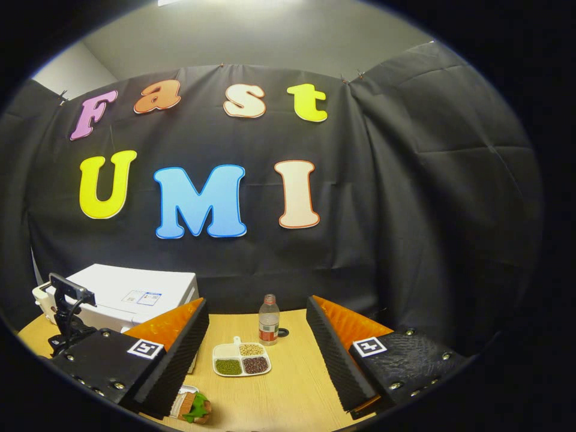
<question>How far from the camera would you say the spot at pixel (x=117, y=286) is? A rough figure will do. Say it as you would aloud.</question>
<answer>thirty-three centimetres</answer>
<question>I'd like the distance from the camera to the spot at pixel (x=140, y=312). A rough figure will do. Say it as you would aloud.</question>
<answer>twenty-five centimetres</answer>
<question>I want to know how far the spot at pixel (x=255, y=138) is from the spot at pixel (x=248, y=164). A rough figure will do. Say it as you would aloud.</question>
<answer>thirteen centimetres</answer>
<question>is the spot at pixel (x=401, y=269) closer than 90 centimetres to the camera</question>
<answer>yes</answer>
<question>I want to know how far the spot at pixel (x=255, y=138) is from the camera. A rough figure will do. Say it as you would aloud.</question>
<answer>seventy-one centimetres</answer>
